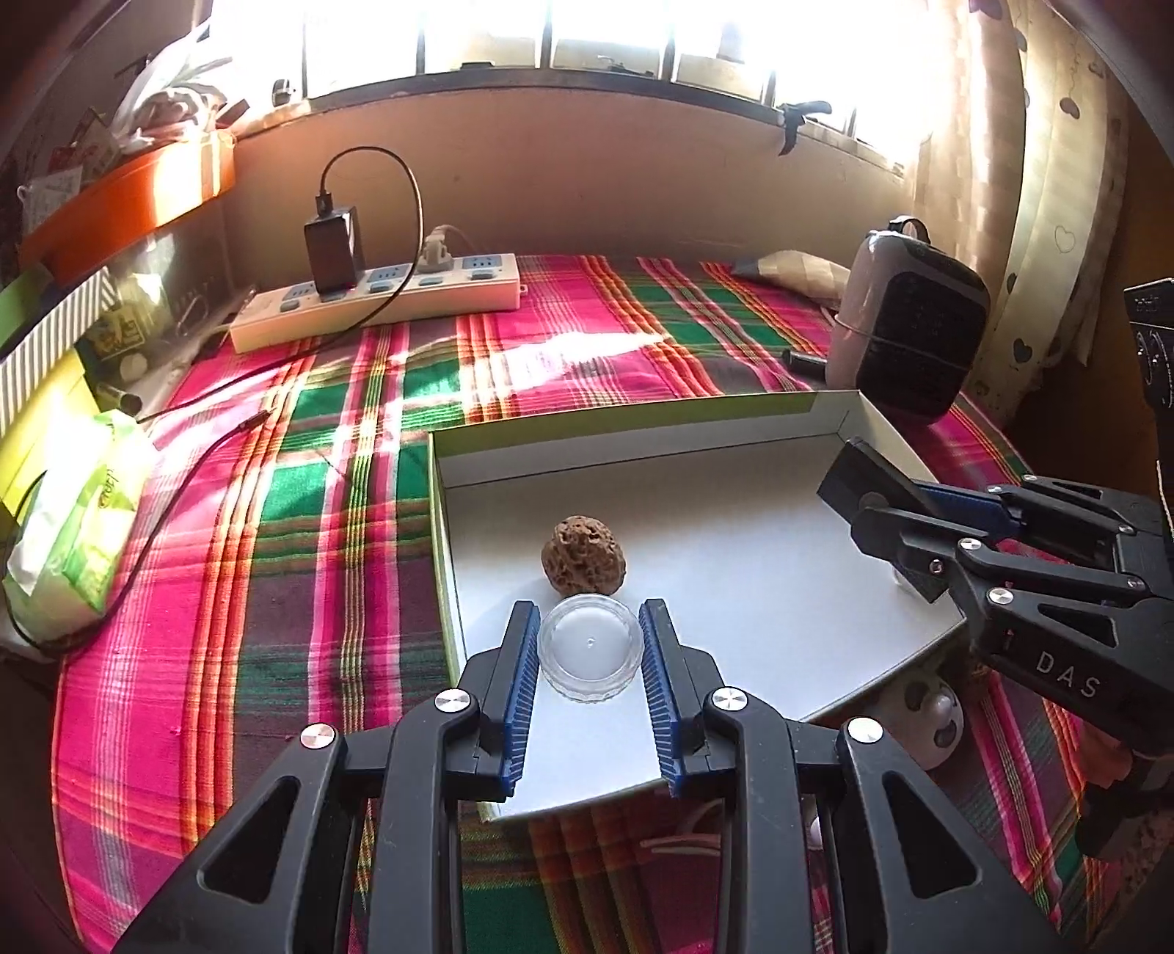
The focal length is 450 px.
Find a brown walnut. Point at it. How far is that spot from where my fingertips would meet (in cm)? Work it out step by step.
Where the fingertips would meet: pixel (586, 616), depth: about 13.1 cm
Brown walnut: pixel (582, 552), depth: about 15.6 cm
Ahead = object depth - fingertip depth = 15.6 - 13.1 = 2.5 cm
Right of the fingertips: about -0.1 cm
Down from the fingertips: about -1.6 cm
Total distance = sqrt(ahead^2 + right^2 + down^2) = sqrt(2.5^2 + (-0.1)^2 + (-1.6)^2) = 3.0 cm
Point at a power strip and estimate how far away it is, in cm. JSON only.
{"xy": [375, 297], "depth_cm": 29.4}
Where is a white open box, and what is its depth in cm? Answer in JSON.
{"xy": [734, 550], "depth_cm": 19.1}
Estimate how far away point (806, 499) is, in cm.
21.6
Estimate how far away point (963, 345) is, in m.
0.22
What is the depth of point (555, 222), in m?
0.46
